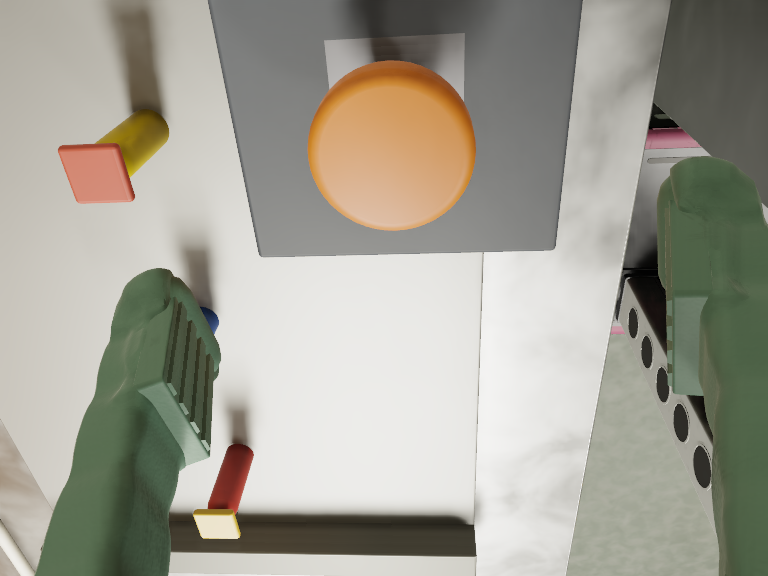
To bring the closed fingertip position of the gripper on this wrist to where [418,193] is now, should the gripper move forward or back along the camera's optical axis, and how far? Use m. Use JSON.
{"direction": "forward", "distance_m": 0.038}

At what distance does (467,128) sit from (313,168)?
4.5 cm

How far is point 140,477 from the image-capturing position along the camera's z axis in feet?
0.32

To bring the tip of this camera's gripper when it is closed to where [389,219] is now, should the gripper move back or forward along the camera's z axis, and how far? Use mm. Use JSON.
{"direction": "forward", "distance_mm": 44}

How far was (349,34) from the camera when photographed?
0.20 meters

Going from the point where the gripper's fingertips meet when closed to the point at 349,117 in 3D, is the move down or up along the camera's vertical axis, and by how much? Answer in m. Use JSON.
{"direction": "up", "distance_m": 0.042}

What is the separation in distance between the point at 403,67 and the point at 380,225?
0.149 feet

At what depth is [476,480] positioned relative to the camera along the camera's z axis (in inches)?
17.72

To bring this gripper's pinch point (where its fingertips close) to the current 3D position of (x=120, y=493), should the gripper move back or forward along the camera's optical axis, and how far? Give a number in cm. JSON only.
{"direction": "back", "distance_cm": 4.6}

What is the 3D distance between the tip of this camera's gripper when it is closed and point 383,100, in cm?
5.2

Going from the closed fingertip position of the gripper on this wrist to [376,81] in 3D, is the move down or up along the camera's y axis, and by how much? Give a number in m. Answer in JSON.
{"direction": "up", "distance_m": 0.050}

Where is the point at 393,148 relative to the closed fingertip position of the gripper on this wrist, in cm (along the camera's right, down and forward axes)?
(-0.4, -3.5, 3.1)

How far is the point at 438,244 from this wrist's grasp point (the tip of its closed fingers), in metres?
0.10

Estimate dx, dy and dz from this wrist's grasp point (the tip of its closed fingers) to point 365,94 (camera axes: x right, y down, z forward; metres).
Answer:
(-0.012, -0.047, 0.024)

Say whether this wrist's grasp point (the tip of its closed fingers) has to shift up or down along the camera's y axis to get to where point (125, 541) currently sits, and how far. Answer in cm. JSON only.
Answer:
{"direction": "down", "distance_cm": 3.9}

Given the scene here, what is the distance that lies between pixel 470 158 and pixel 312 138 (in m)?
0.04

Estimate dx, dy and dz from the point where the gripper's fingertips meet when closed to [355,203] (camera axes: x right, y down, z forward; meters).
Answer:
(-0.015, -0.021, 0.041)

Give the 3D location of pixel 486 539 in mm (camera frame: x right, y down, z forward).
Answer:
(83, 204, 489)

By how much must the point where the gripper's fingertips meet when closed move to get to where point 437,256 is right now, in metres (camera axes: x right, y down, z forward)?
(0.023, -0.014, 0.201)

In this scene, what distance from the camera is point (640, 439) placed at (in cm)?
169.9
